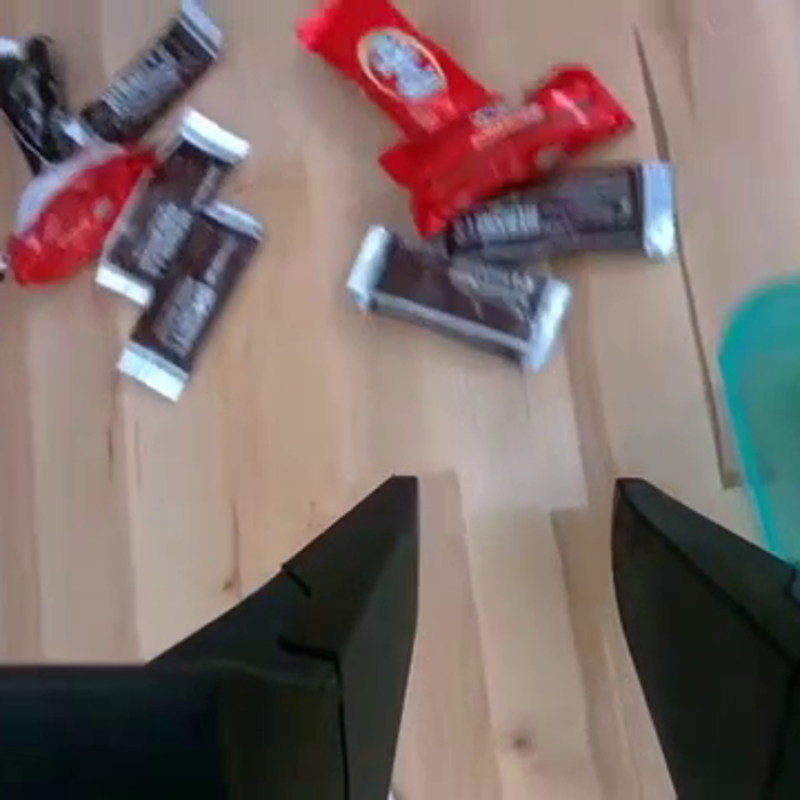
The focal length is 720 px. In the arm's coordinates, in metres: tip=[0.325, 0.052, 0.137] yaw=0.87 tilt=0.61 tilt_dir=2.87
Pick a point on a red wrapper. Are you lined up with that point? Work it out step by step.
Red wrapper: at (507, 143)
Going straight down, the gripper lands at: (613, 528)
Offset right in the picture ≈ -0.027 m
Offset up in the picture ≈ 0.125 m
Picture right, in the arm's axes = (cos(yaw), sin(yaw)) = (cos(0.87), sin(0.87)) = (0.645, 0.764)
Picture up, in the arm's axes = (-sin(yaw), cos(yaw)) = (-0.764, 0.645)
Move = offset right · picture right + offset up · picture up = -0.027 · (0.645, 0.764) + 0.125 · (-0.764, 0.645) = (-0.113, 0.060) m
Goal = tip + move = (0.325, 0.052) + (-0.113, 0.060) = (0.212, 0.112) m
Distance to move = √((-0.113)² + 0.060²) = 0.128 m
Lined up (within 0.02 m)? 0.128 ≥ 0.02, so no
